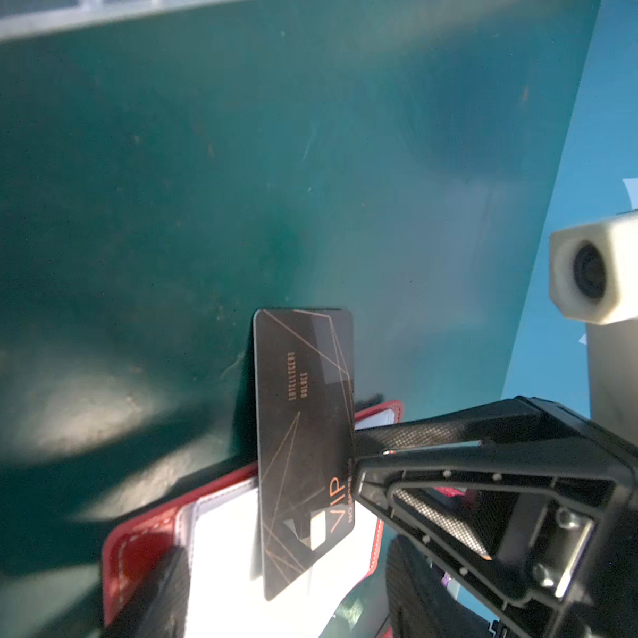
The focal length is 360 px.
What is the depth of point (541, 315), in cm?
51.8
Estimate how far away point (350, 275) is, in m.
0.14
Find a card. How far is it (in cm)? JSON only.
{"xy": [300, 340], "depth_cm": 11.5}
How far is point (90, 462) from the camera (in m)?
0.08
